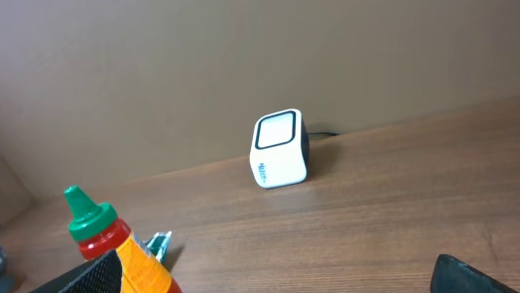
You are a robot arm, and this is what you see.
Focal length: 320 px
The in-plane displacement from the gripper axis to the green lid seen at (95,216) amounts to 162 millimetres left and 100 millimetres down.
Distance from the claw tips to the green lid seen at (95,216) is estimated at 250 millimetres.
